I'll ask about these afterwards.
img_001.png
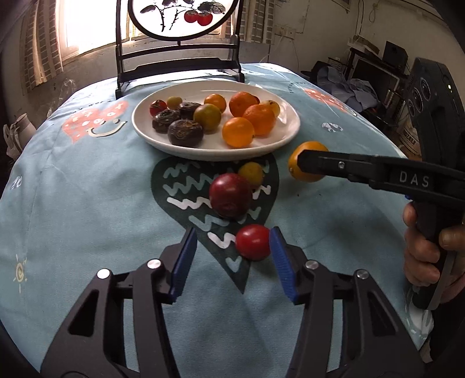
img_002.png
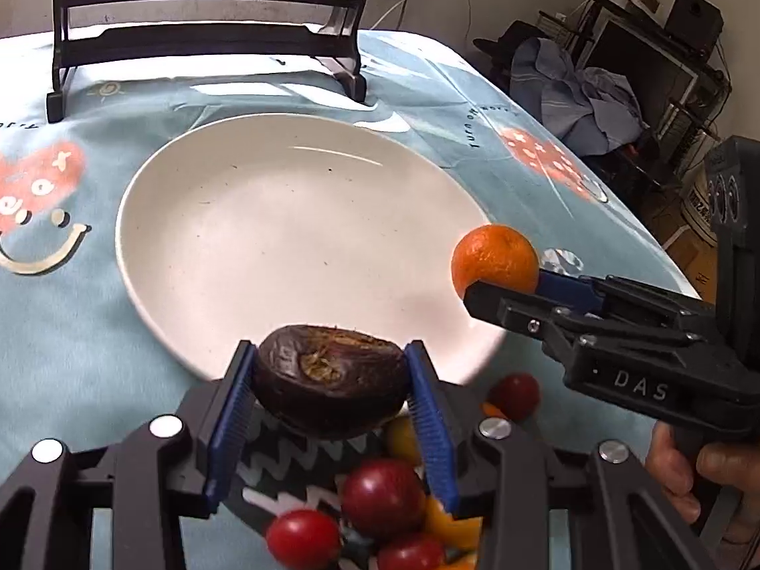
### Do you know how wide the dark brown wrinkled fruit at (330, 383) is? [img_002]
Approximately 4.1 cm.

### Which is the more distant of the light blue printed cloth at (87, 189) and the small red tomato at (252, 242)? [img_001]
The light blue printed cloth, by depth.

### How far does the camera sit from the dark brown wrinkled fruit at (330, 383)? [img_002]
Approximately 9.9 cm.

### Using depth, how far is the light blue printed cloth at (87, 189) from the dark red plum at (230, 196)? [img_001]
~16.8 cm

